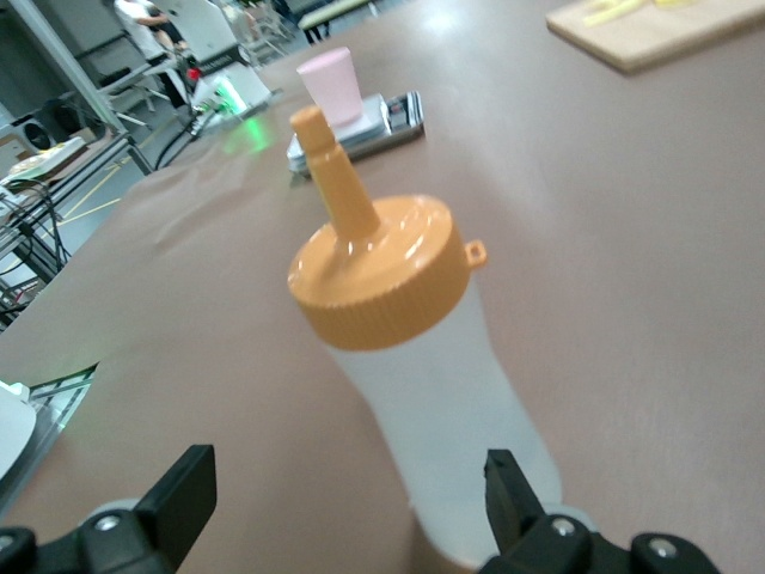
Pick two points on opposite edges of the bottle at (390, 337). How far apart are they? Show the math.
Actual size ≈ 4.7 cm
Edge pixels: (339, 366), (477, 289)
Apparent size = √((477 − 339)² + (366 − 289)²) = 158 px
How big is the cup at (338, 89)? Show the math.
Actual size ≈ 9.6 cm
Edge pixels: (320, 54), (353, 119)
Apparent size = √((353 − 320)² + (119 − 54)²) = 73 px
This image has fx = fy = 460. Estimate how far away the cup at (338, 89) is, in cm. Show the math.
Distance = focal length × actual size / apparent size = 460 × 9.6 / 73 = 60.5 cm
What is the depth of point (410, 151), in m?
0.595
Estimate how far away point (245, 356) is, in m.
0.391
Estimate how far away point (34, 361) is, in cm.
54.0
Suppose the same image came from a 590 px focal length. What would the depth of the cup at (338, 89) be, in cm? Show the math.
Distance = focal length × actual size / apparent size = 590 × 9.6 / 73 = 77.6 cm
